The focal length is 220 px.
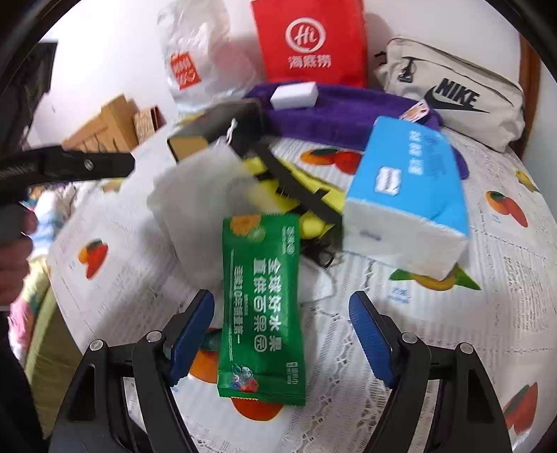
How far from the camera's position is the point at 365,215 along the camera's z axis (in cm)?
12.6

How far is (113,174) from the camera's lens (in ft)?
0.366

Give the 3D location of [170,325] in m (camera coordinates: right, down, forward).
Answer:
(-0.045, 0.040, 0.075)

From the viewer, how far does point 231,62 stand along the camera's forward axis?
38.5cm

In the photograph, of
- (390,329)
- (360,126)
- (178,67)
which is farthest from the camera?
(178,67)

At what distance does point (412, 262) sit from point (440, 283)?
0.034 metres

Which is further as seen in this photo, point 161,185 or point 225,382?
point 161,185

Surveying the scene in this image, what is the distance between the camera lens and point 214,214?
16.5 centimetres

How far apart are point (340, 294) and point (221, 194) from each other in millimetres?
118

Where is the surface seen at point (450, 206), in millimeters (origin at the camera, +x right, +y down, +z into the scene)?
(109, -14, 105)

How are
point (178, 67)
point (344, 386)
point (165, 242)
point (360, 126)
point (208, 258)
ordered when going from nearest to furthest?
1. point (344, 386)
2. point (208, 258)
3. point (165, 242)
4. point (360, 126)
5. point (178, 67)

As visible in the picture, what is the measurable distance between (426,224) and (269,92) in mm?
420

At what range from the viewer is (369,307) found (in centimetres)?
9.0

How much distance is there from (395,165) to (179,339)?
0.164 meters

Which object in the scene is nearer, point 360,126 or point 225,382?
point 225,382

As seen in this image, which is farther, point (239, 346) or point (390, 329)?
point (239, 346)

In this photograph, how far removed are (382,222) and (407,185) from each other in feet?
0.101

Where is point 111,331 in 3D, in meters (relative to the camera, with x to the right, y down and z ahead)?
(-0.155, 0.095, 0.138)

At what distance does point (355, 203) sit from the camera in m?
0.126

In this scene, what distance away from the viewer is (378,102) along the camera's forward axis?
0.348 m

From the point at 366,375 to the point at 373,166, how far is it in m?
0.140

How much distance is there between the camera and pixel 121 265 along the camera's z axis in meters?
0.188

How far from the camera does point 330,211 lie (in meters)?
0.151
